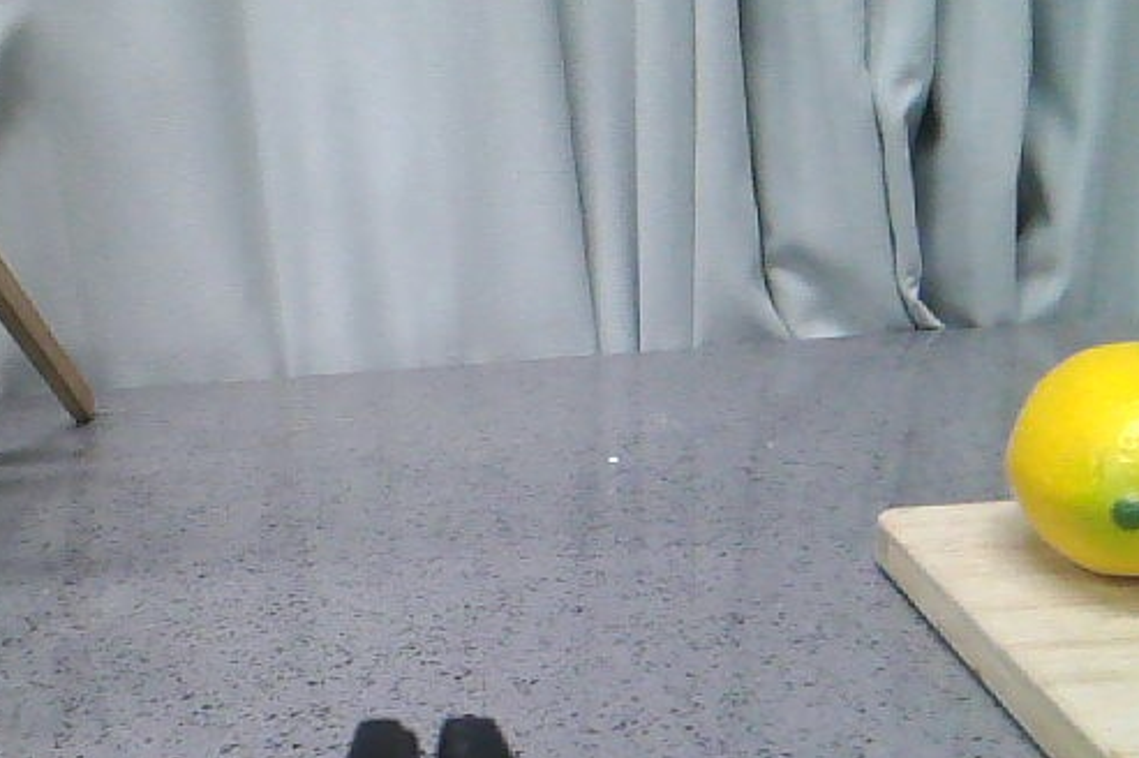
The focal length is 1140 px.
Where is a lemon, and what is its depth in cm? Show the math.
Pixel: (1096, 458)
Endpoints: (1087, 350), (1087, 569)
Apparent size = 569 − 350 = 219 px
True size ≈ 6.3 cm
Depth = focal length × true size / apparent size = 1140 × 6.3 / 219 = 32.8 cm
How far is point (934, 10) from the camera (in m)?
0.623
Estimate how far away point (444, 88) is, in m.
0.656
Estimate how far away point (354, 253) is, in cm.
69.5
